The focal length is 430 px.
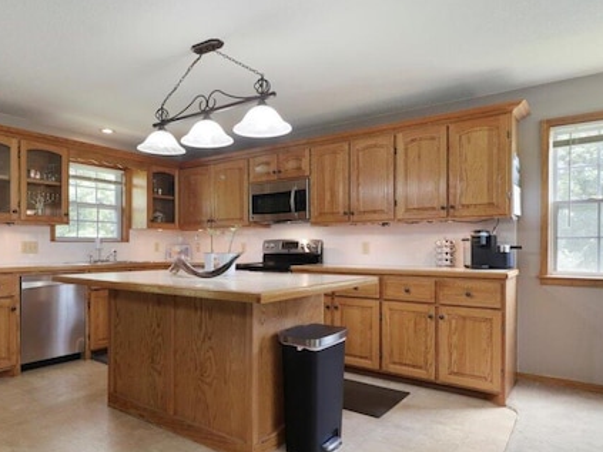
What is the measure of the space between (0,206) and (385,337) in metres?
3.73

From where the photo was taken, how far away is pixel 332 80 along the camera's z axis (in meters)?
3.51

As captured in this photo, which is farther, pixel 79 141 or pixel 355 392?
pixel 79 141

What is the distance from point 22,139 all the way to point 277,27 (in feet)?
9.45

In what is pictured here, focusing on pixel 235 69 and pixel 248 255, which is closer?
pixel 235 69

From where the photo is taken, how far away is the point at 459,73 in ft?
11.5

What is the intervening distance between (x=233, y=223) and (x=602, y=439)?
12.3 ft

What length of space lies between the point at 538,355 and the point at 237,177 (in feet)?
11.3

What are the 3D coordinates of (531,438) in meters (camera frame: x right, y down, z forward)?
(1.35, 1.27, 2.63)

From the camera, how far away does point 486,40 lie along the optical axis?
296 centimetres

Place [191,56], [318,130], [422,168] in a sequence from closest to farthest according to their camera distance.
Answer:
[191,56] < [422,168] < [318,130]

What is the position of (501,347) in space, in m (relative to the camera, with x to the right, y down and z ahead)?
(1.40, 0.87, 3.17)

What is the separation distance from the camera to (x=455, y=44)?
9.84 feet

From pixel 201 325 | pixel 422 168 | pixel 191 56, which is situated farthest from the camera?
pixel 422 168

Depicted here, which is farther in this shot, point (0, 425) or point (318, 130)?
point (318, 130)

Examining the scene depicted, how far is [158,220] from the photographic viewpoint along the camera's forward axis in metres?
5.29

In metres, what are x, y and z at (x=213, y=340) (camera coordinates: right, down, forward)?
(-0.50, 0.64, 2.32)

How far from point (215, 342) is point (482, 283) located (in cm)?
204

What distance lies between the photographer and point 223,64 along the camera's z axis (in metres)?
3.10

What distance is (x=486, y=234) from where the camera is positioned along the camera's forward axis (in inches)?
142

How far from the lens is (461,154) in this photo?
3.69m

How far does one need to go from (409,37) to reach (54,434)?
3.26 m

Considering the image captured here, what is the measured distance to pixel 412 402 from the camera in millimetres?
3170
